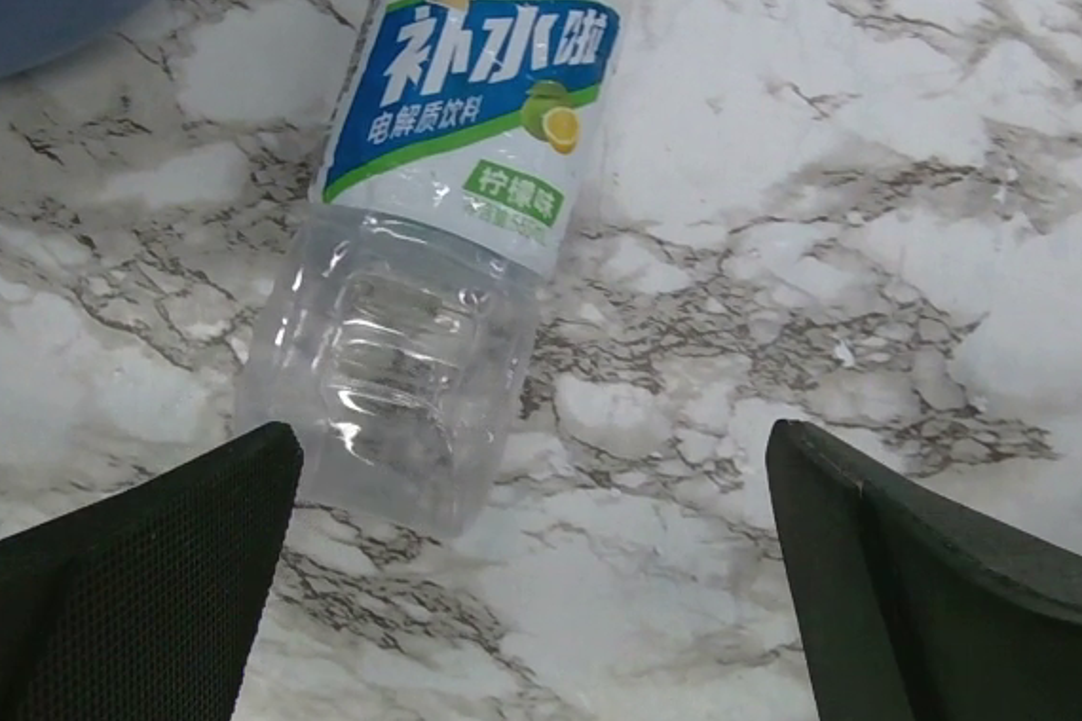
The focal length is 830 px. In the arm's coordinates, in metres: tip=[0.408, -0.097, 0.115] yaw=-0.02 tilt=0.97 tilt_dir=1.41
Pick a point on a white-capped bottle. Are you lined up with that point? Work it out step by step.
White-capped bottle: pixel (393, 340)
Going straight down, the gripper lands at: (477, 423)
Offset right in the picture ≈ -0.024 m
Offset up in the picture ≈ 0.021 m
Picture right, in the arm's axes = (cos(yaw), sin(yaw)) = (cos(-0.02), sin(-0.02)) = (1.000, -0.020)
Picture up, in the arm's axes = (-sin(yaw), cos(yaw)) = (0.020, 1.000)
Move = offset right · picture right + offset up · picture up = -0.024 · (1.000, -0.020) + 0.021 · (0.020, 1.000) = (-0.024, 0.021) m
Target = tip + move = (0.408, -0.097) + (-0.024, 0.021) = (0.384, -0.076) m
Length of the move = √((-0.024)² + 0.021²) = 0.032 m
Lined up (within 0.02 m)? 0.032 ≥ 0.02, so no
